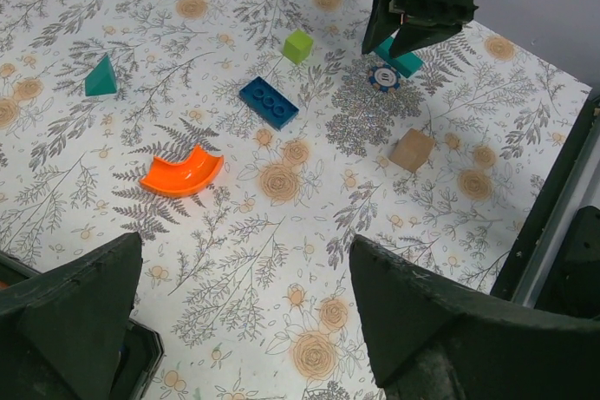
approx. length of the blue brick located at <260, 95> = 6.5 cm
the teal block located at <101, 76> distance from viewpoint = 40.6 cm
